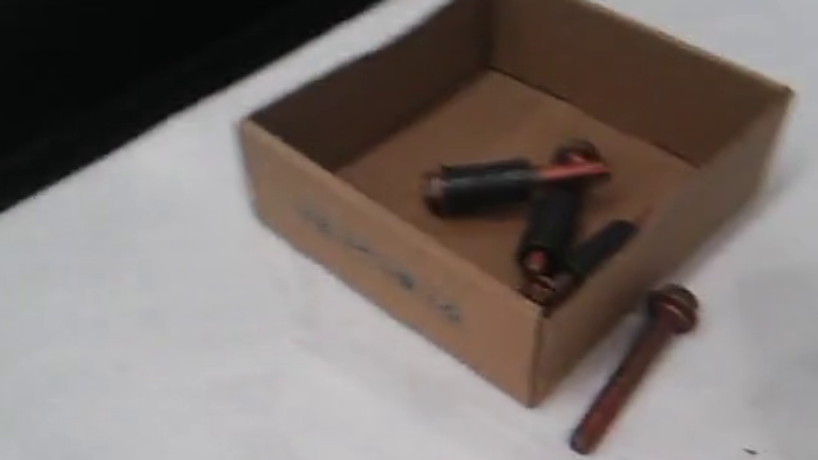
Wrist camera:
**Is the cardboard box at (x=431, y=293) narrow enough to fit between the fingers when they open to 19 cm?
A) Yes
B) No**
A) Yes

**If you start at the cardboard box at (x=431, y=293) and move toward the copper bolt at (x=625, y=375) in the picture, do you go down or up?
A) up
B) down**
B) down

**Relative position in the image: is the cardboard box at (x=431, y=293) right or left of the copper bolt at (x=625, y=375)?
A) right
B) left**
B) left

